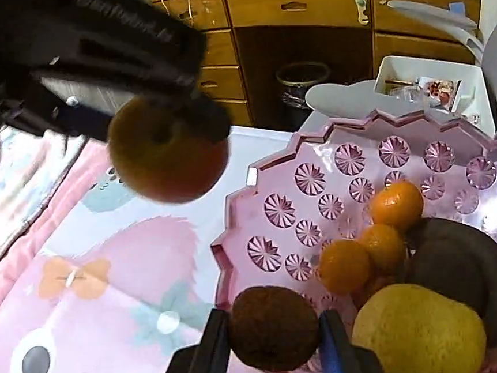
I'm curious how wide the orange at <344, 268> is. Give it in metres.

0.037 m.

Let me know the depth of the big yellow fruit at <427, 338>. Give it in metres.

0.142 m.

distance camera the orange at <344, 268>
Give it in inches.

9.4 in.

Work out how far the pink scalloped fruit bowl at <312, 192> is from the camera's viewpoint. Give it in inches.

11.6 in.

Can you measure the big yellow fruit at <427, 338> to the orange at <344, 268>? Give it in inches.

4.0 in.

